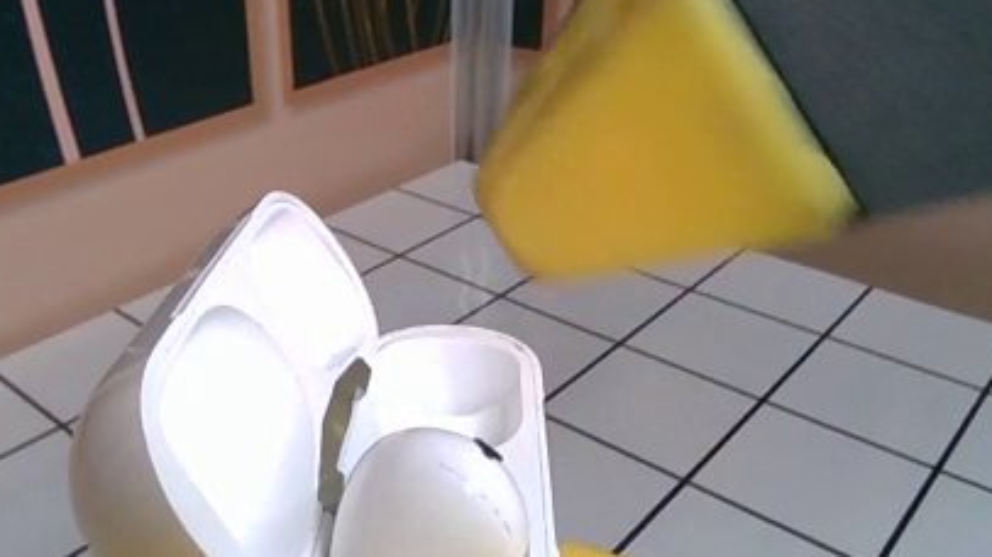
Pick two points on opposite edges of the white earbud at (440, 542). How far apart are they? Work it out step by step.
True span ≈ 1.5 cm
Edges: (332, 536), (527, 548)
Span in pixels = √((527 − 332)² + (548 − 536)²) = 195 px
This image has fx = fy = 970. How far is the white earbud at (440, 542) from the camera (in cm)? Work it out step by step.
Distance = focal length × true span ÷ span in pixels = 970 × 1.5 ÷ 195 = 7.5 cm
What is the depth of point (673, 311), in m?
0.689
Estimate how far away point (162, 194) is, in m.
0.722
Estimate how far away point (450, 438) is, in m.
0.074
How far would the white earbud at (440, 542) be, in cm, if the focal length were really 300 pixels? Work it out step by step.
Distance = focal length × true span ÷ span in pixels = 300 × 1.5 ÷ 195 = 2.3 cm
